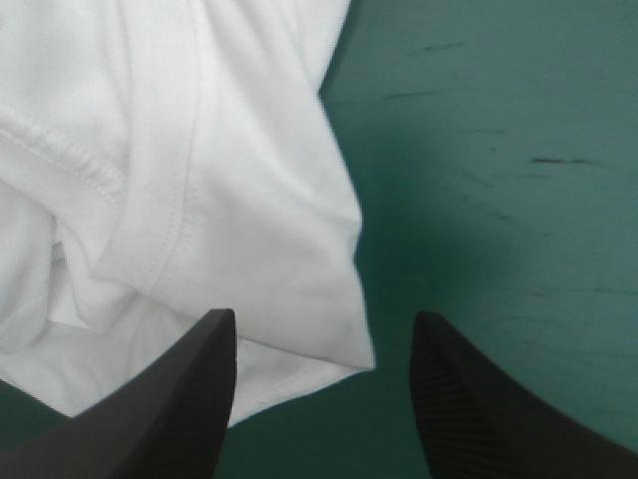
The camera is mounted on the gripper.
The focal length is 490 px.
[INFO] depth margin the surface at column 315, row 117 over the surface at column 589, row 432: 80 millimeters
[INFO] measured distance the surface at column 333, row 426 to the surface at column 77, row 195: 121 millimeters
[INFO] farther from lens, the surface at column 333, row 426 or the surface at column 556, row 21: the surface at column 333, row 426
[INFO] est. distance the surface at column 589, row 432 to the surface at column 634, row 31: 132 millimeters
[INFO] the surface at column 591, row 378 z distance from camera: 168 millimeters
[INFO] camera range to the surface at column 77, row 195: 163 millimeters
